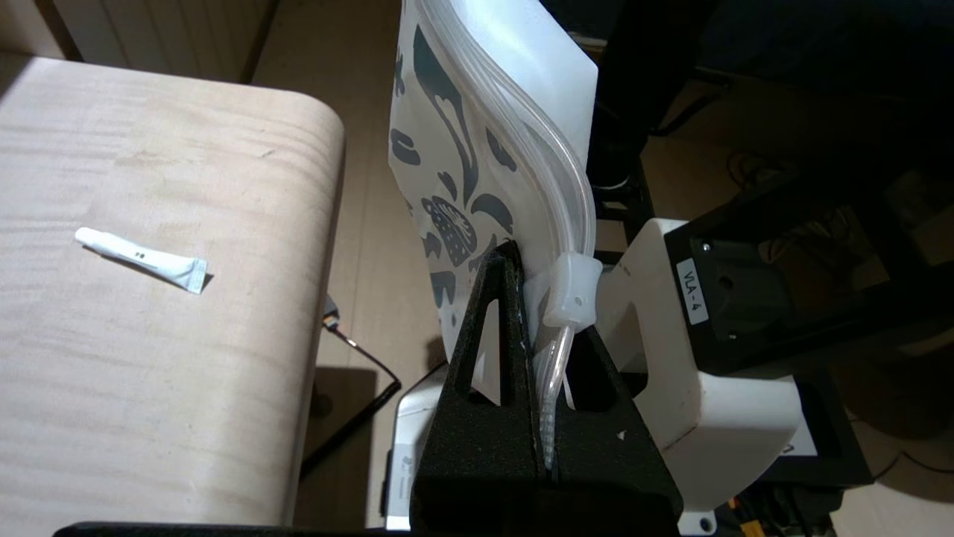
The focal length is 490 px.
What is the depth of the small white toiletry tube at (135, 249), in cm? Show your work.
Physical size ≈ 7.5 cm
Endpoints: (82, 227), (207, 280)
Size in the image = √((207 - 82)² + (280 - 227)²) = 136 px
Depth = focal length × physical size / size in the image = 490 × 7.5 / 136 = 27.0 cm
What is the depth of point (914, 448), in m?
1.17
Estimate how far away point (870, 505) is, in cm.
107.7
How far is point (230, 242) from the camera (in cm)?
29.5
